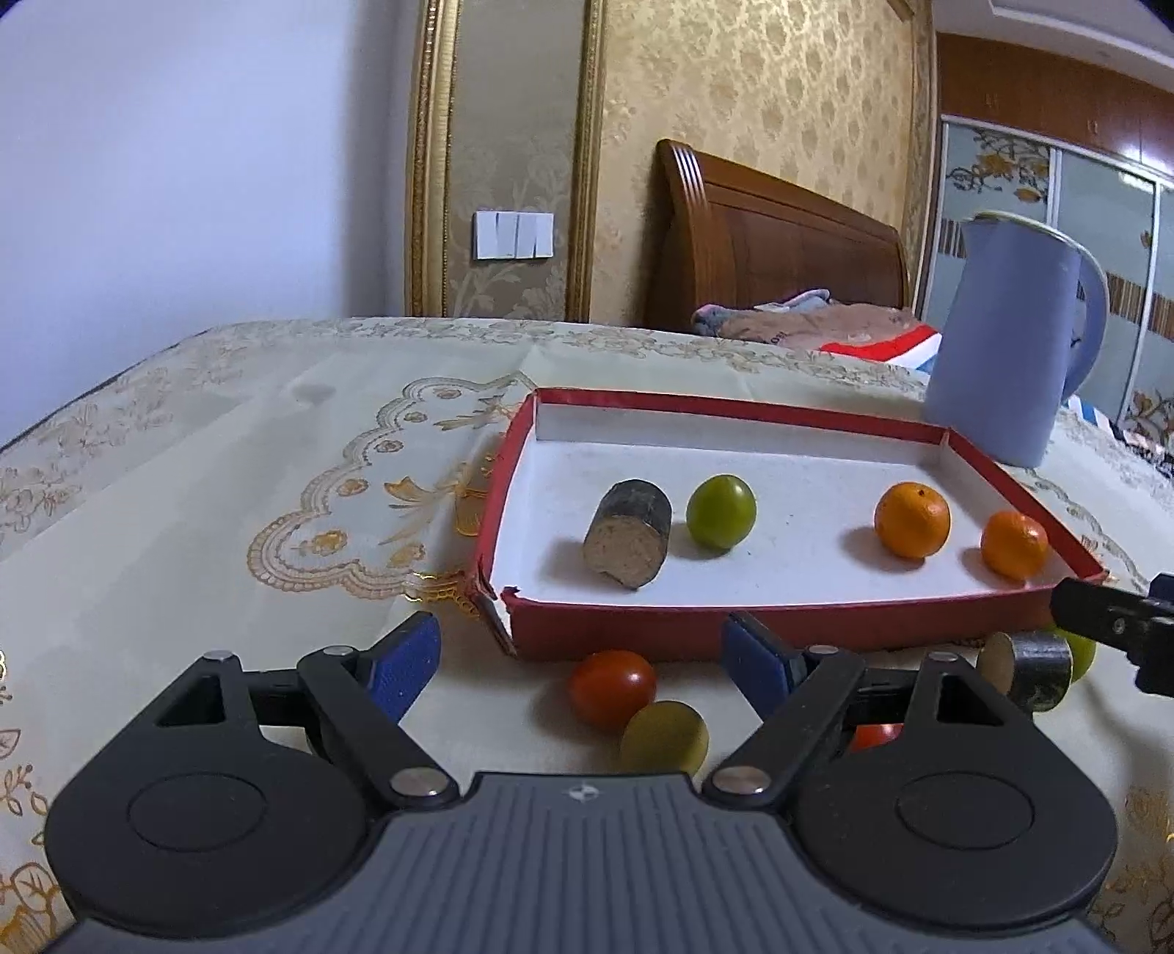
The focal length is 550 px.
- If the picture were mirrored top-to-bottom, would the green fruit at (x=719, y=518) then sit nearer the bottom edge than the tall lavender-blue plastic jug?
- no
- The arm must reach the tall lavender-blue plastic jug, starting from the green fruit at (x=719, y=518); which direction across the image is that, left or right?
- right
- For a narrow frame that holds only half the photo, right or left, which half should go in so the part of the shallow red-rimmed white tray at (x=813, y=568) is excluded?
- left
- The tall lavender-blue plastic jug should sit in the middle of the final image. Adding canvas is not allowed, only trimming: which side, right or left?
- left
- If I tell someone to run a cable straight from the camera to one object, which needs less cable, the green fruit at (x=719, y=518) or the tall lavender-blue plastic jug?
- the green fruit
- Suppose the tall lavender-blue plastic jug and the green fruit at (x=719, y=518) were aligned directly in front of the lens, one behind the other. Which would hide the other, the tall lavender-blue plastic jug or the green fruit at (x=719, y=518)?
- the green fruit
